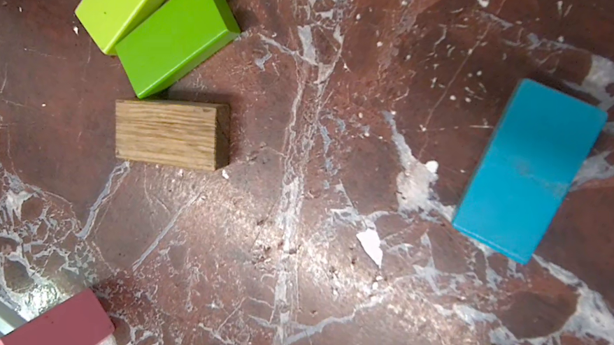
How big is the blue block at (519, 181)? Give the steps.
Real span ~ 6.0 cm
Opposite edges: (486, 245), (567, 94)
Span in the image = sqrt((567 - 486)**2 + (245 - 94)**2) = 171 px
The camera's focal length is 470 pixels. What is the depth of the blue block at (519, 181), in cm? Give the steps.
Depth = focal length * real span / span in the image = 470 * 6.0 / 171 = 16.5 cm
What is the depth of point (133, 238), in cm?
26.6
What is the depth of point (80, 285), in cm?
28.4
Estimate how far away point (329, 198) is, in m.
0.220
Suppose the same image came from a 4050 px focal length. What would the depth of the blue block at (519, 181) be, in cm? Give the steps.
Depth = focal length * real span / span in the image = 4050 * 6.0 / 171 = 142.1 cm
